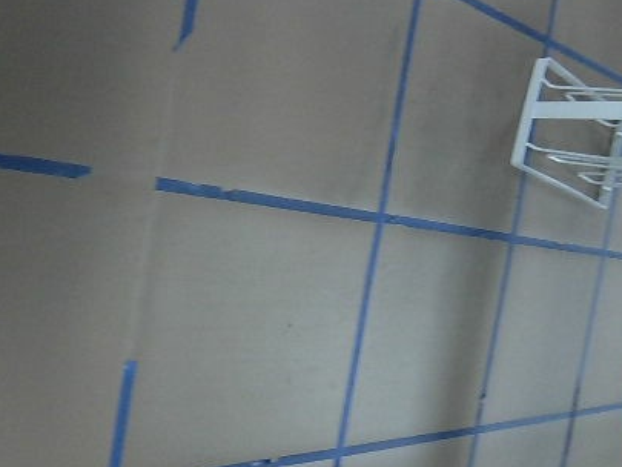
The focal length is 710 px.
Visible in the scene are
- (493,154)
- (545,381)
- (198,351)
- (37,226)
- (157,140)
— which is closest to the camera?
(37,226)

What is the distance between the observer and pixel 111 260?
52.4cm

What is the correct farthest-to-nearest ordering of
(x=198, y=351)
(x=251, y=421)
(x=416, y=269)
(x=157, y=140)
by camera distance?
(x=416, y=269), (x=251, y=421), (x=198, y=351), (x=157, y=140)

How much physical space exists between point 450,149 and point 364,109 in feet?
0.453

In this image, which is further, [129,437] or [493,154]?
[493,154]

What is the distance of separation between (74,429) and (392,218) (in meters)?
0.361

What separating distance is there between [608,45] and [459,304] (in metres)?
0.432

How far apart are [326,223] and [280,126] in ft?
0.341

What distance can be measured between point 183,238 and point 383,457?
354mm

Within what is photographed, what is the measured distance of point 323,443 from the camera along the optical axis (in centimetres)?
69.6

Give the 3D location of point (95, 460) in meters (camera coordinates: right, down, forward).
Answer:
(-0.162, 0.171, 0.535)

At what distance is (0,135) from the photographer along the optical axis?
46.4cm

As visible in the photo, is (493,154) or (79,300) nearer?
(79,300)

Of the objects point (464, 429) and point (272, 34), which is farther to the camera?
point (464, 429)

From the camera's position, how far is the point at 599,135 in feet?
3.188

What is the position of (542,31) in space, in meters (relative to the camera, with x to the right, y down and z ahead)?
(0.277, -0.242, 0.856)

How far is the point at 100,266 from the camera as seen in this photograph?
519mm

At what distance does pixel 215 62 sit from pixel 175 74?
37mm

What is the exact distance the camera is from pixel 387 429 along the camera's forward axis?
75.7 cm

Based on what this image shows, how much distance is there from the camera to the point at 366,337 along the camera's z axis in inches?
28.20

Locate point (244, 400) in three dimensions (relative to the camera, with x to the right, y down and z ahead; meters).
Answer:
(-0.058, 0.147, 0.624)

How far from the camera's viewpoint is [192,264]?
0.571 metres

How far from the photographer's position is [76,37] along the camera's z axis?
489 mm
